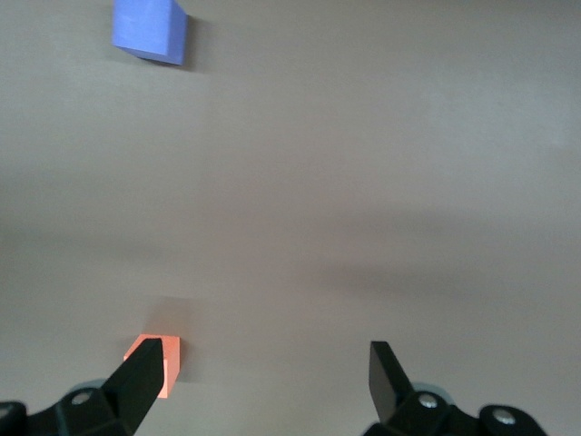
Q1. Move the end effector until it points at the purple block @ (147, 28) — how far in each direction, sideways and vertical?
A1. left 14.7 cm; up 24.2 cm

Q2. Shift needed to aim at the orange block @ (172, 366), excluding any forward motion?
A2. left 16.2 cm; down 19.4 cm

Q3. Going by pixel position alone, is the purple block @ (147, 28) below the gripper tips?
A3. no

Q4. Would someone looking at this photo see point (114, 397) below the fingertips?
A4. yes

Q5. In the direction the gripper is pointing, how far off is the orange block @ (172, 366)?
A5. 32.7 cm

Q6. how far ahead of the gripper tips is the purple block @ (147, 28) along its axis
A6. 25.0 cm

